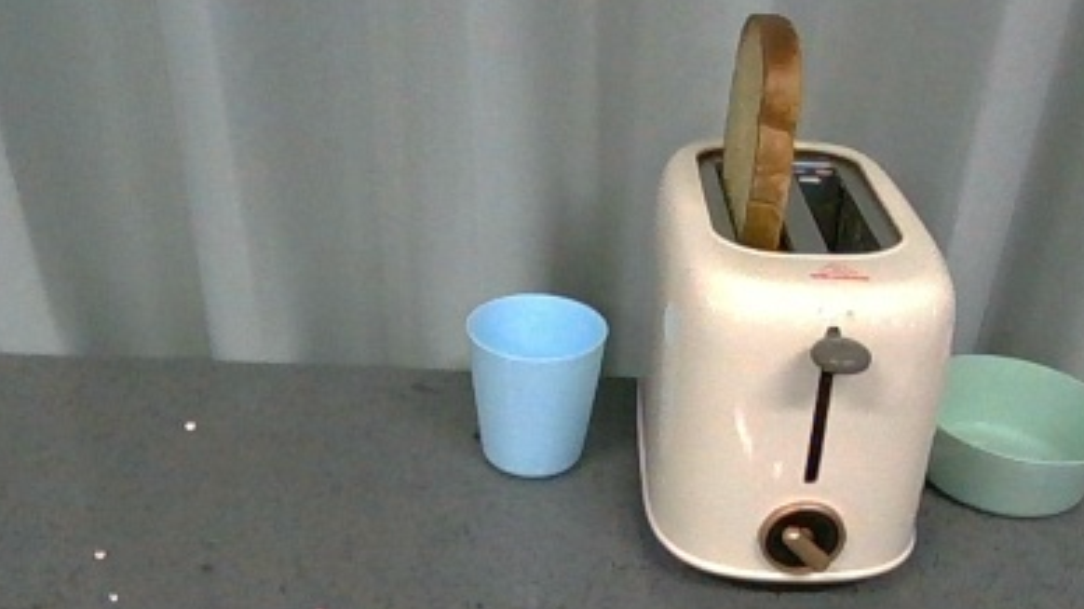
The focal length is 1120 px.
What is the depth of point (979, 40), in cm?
61.5
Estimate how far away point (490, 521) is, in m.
0.593
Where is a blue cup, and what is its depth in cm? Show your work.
Pixel: (546, 409)
Endpoints: (537, 294), (537, 476)
Size in pixels = 476 − 294 = 182 px
True size ≈ 10.3 cm
Depth = focal length × true size ÷ size in pixels = 1120 × 10.3 ÷ 182 = 63.4 cm
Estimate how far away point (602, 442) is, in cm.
66.3
